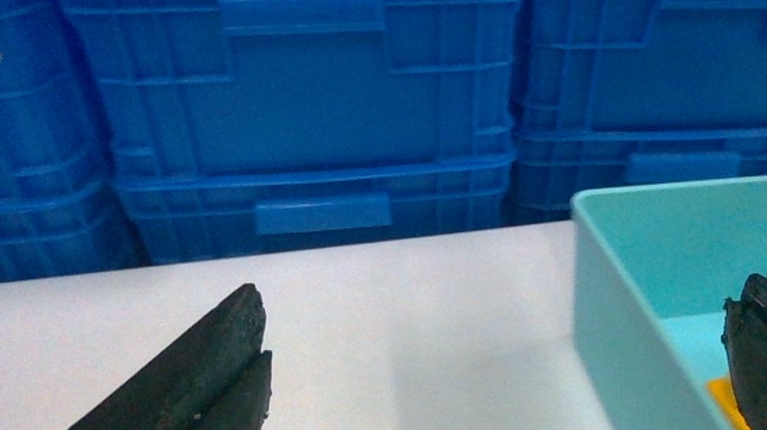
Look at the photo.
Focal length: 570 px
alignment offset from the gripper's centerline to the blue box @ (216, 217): left: 0.192 m, down: 0.185 m
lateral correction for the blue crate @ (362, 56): left
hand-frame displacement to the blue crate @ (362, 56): left: 0.069 m, down: 0.059 m, forward: 0.317 m
